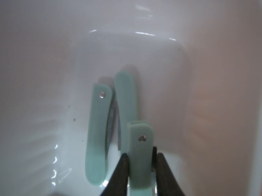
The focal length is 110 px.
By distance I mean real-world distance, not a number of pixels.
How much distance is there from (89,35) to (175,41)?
8.7 centimetres

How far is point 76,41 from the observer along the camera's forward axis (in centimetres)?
11.8

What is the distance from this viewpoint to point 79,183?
0.128m

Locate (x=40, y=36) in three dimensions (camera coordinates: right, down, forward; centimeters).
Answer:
(-7.2, -4.6, 9.4)

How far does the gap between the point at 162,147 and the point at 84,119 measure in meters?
0.087

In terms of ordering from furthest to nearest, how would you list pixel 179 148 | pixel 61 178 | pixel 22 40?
pixel 61 178, pixel 179 148, pixel 22 40

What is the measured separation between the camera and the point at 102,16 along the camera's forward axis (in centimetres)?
10.2

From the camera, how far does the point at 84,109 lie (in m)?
0.124

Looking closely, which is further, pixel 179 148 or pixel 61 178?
pixel 61 178

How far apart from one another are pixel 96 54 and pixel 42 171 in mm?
121

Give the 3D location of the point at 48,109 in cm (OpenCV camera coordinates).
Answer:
(-7.8, 1.0, 11.3)

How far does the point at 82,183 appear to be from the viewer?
0.127 meters

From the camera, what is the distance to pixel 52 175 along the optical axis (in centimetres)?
12.7

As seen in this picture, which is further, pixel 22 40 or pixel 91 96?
pixel 91 96

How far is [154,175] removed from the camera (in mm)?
85

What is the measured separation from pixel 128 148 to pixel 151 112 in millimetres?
42

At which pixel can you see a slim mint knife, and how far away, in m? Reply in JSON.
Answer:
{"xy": [140, 135], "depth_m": 0.081}

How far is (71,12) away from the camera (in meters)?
0.096
